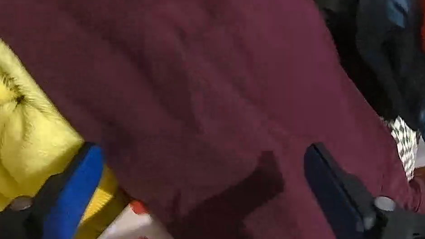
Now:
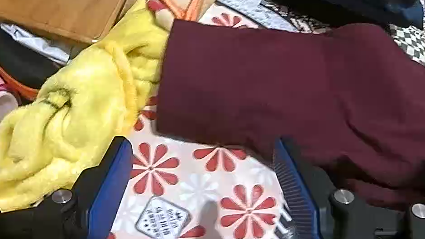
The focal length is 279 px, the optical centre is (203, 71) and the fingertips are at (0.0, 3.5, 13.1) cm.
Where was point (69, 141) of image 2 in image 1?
[2, 166]
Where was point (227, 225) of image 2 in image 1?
out of view
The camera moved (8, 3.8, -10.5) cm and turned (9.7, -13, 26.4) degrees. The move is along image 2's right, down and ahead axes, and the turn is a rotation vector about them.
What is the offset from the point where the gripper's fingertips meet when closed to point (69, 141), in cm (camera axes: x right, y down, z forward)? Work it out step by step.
Match in image 1: (2, 166)
Lens distortion: too large to triangulate
Estimated depth ≈ 20.5 cm
Right of the camera ≈ -11.1 cm
Down from the camera ≈ 5.7 cm
Offset = (right, down, depth) - fingertips = (-11.1, 5.7, 20.5) - (0.0, 3.5, 13.1) = (-11.1, 2.2, 7.4) cm
Would the fingertips close on that exact spot? no
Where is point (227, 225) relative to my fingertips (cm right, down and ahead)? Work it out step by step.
Match in image 1: out of view, so can't triangulate
Estimated depth ≈ 16.6 cm
Right of the camera ≈ 1.6 cm
Down from the camera ≈ 10.3 cm
Offset = (right, down, depth) - fingertips = (1.6, 10.3, 16.6) - (0.0, 3.5, 13.1) = (1.6, 6.8, 3.5) cm
Would the fingertips close on that exact spot? no
